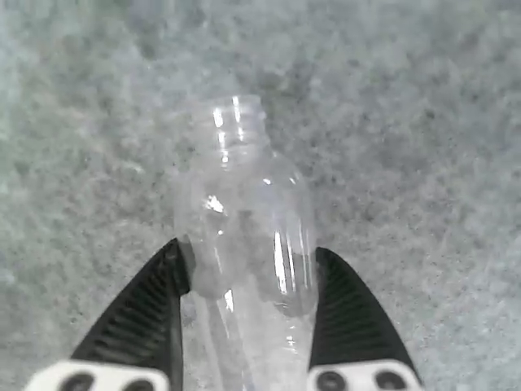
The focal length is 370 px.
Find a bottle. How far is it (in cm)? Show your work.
Position in the image: (245, 230)
Opposite edges: (181, 248), (314, 240)
Span in the image = √((314 − 181)² + (248 − 240)²) = 133 px
True span ≈ 4.7 cm
Depth = focal length × true span / span in the image = 370 × 4.7 / 133 = 13.1 cm
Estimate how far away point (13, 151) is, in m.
0.122
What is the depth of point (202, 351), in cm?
15.2
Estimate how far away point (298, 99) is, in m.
0.116
